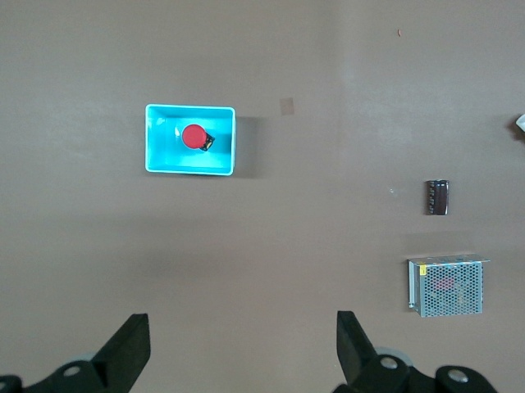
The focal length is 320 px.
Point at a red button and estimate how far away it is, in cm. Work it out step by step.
Location: (194, 134)
Edge pixels: (182, 136), (206, 136)
Span in the image = 206 - 182 = 24 px
Real span ≈ 3.8 cm
Depth = focal length · real span / span in the image = 320 · 3.8 / 24 = 50.7 cm
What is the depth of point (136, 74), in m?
0.571
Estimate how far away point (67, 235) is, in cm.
61.1
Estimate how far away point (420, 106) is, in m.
0.563
